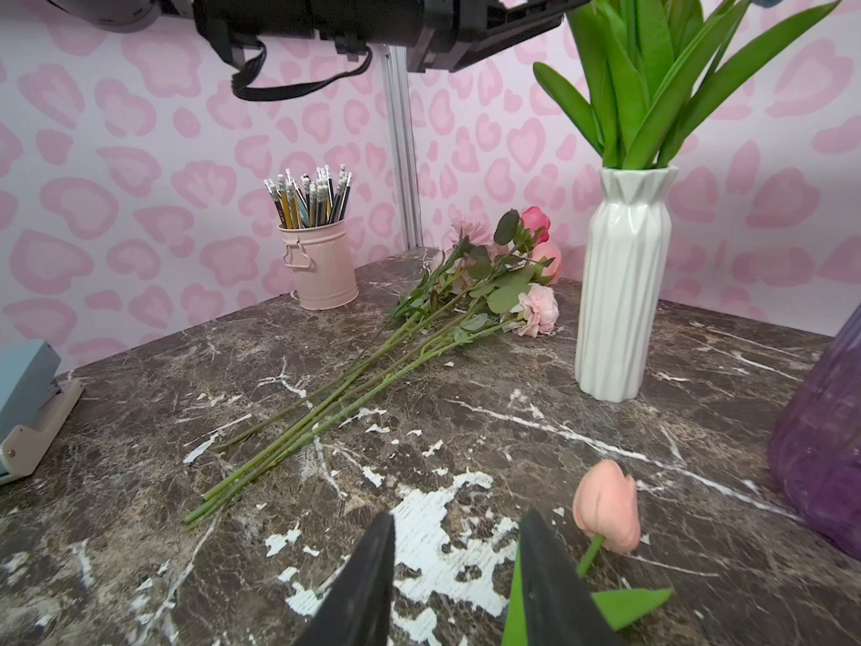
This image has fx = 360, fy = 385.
> Turning the photo upside down by spinning it 180 degrees, on which side would the white vase appear, left or right?
(A) right
(B) left
B
> If a plate must go to the right of both the white vase and the blue stapler in the image, which one must it go beside, the white vase or the blue stapler?
(A) the blue stapler
(B) the white vase
B
